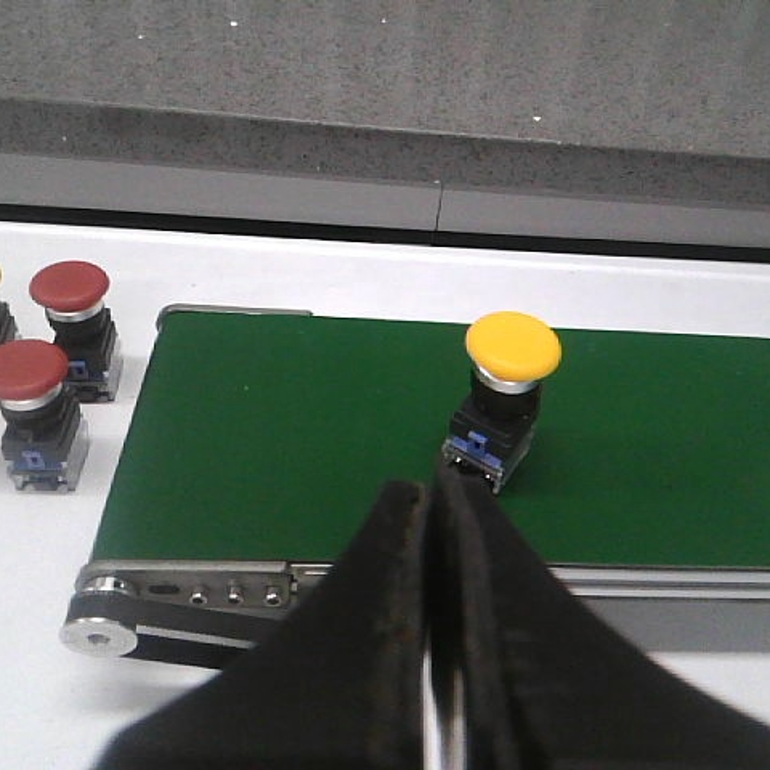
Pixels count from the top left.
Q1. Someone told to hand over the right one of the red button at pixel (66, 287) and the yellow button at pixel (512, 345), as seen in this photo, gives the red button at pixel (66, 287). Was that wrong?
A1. yes

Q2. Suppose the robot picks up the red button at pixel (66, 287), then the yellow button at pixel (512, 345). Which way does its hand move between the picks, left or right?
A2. right

